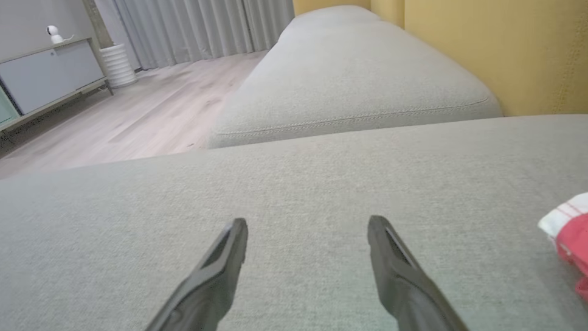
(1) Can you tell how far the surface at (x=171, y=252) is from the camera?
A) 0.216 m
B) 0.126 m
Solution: A) 0.216 m
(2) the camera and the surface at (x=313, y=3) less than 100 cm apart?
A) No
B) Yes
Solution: A) No
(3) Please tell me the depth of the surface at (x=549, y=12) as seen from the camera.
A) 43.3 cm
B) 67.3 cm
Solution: A) 43.3 cm
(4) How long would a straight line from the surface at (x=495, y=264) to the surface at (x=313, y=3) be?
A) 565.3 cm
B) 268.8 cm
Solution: B) 268.8 cm
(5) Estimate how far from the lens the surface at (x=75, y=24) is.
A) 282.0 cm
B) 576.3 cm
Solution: A) 282.0 cm
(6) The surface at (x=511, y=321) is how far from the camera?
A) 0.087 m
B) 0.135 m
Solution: B) 0.135 m
